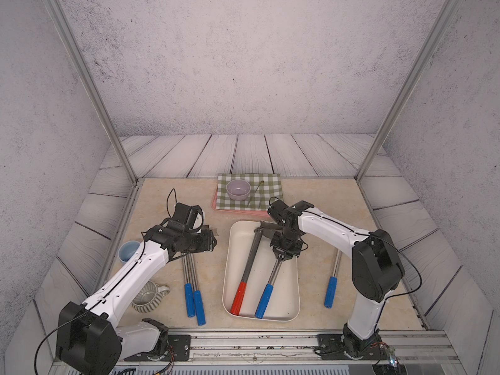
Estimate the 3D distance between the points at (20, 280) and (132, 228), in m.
0.48
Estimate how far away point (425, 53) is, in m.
0.81
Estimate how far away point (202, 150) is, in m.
1.15
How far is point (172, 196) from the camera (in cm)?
116.2
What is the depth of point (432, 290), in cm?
82.2
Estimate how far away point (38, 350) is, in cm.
37.7
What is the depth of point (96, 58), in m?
0.84
